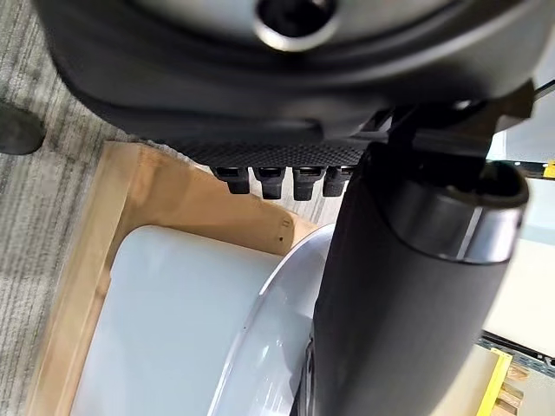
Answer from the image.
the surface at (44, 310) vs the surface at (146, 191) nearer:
surface at (146, 191)
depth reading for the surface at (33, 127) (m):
0.350
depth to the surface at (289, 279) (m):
0.140
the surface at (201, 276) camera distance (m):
0.198
